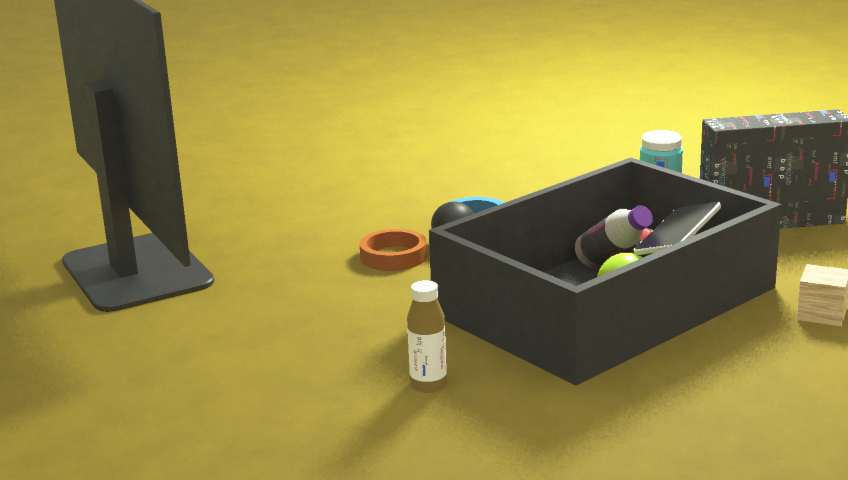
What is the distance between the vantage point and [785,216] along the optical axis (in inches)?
75.78

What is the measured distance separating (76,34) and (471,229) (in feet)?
2.114

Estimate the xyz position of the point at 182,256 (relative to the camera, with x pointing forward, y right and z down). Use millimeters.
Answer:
(1622, -298, 20)

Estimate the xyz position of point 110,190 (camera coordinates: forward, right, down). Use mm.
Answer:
(1789, -427, -67)

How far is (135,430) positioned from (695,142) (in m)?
1.209

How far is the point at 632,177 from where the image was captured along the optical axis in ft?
6.168

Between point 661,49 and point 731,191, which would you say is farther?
point 661,49

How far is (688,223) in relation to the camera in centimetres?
169.8

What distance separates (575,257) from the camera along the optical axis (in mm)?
1853

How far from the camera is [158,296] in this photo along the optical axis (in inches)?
70.27

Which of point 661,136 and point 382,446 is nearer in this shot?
point 382,446

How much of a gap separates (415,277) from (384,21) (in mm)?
1496

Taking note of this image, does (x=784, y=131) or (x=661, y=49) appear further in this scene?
(x=661, y=49)

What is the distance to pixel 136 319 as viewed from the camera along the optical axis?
1738 millimetres

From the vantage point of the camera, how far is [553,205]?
1792mm

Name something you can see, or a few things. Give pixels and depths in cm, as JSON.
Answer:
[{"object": "bottle", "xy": [426, 339], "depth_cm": 150.2}, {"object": "box", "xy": [783, 162], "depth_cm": 189.1}]

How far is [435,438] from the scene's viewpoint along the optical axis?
1437 millimetres

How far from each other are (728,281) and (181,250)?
27.20 inches
